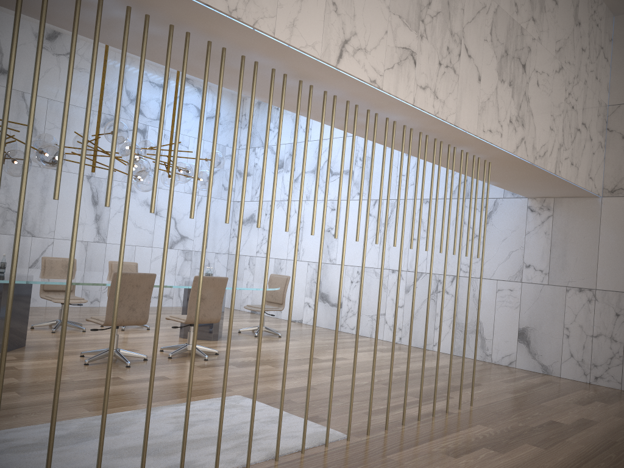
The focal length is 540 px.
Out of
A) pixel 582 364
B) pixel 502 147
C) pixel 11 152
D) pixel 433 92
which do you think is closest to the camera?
pixel 433 92

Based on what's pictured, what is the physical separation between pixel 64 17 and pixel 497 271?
6.91 m

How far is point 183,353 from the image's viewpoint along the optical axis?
6.72 metres

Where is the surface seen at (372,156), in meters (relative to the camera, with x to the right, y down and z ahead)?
(0.46, -0.59, 4.07)

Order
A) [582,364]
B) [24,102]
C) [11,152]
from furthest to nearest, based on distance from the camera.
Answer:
[24,102] → [582,364] → [11,152]

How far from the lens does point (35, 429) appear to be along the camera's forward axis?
3.55 m

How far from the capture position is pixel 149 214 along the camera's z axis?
11.3 m

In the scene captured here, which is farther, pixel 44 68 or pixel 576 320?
pixel 44 68

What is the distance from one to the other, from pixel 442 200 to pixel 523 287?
1.95 metres

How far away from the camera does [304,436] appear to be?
3.64 meters

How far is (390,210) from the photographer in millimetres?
9662

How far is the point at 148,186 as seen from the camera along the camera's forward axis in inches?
272

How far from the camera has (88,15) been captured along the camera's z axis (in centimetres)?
291

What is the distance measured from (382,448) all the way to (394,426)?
0.59 meters

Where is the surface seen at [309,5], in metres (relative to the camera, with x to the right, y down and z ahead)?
(-0.02, -1.33, 3.15)

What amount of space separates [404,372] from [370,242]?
3480mm

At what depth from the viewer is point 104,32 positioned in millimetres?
3124

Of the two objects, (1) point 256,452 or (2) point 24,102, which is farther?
(2) point 24,102

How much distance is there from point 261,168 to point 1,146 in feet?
33.0

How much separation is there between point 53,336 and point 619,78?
826 centimetres

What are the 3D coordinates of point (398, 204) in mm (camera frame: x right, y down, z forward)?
(692, -237, 4334)

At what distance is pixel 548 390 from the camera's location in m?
6.45

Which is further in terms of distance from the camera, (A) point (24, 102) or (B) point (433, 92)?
(A) point (24, 102)
